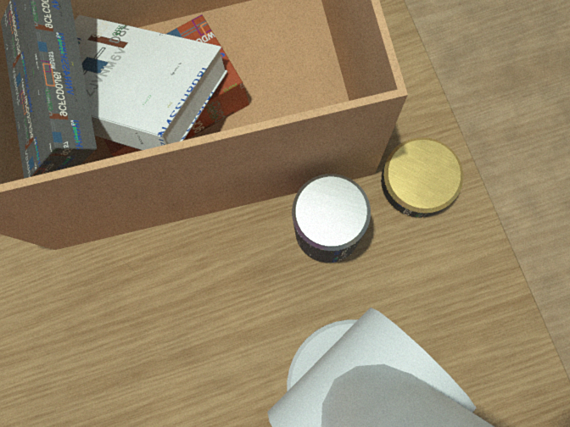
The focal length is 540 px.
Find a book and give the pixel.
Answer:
[145, 81]

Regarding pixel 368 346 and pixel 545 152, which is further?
pixel 545 152

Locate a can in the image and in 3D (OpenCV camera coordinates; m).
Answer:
(330, 217), at (0.042, 0.004, 0.500)

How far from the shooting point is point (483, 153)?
1272mm

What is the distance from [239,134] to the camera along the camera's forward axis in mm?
405

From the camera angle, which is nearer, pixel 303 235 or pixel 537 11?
pixel 303 235

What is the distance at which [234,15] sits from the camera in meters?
0.67

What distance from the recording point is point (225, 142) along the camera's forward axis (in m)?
0.41

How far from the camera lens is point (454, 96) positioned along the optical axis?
4.280 feet

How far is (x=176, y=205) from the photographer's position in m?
0.55

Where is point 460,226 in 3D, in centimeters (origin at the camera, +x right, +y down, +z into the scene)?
(19.6, 1.5, 60.3)

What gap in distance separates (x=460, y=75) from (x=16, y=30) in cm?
106.3

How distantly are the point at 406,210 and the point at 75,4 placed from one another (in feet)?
1.43

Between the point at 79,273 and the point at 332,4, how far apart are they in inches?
16.43

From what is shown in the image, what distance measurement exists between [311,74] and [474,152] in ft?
2.47

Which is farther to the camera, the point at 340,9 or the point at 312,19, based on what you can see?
the point at 312,19

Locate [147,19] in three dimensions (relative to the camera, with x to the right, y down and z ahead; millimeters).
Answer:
(-170, -239, 659)

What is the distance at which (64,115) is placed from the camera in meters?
0.47

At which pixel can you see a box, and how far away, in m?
(47, 85), 0.470 m

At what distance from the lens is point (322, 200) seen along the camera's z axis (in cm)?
50.4
